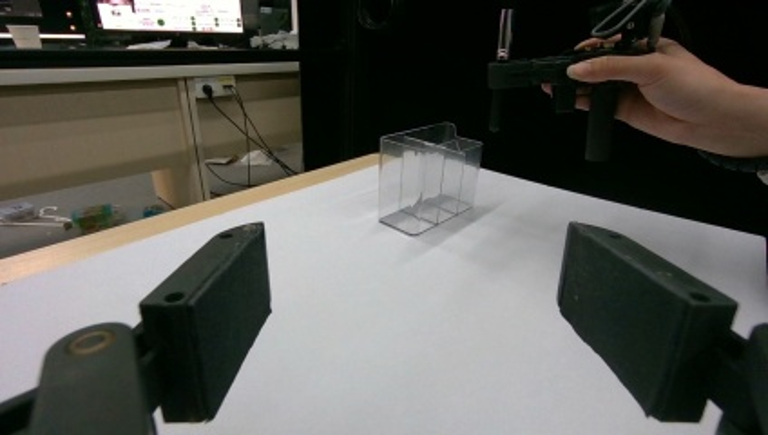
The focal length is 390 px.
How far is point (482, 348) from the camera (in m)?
0.290
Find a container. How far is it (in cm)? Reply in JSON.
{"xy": [432, 178], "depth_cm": 42.8}
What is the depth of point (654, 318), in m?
0.073
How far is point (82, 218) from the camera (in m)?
1.694
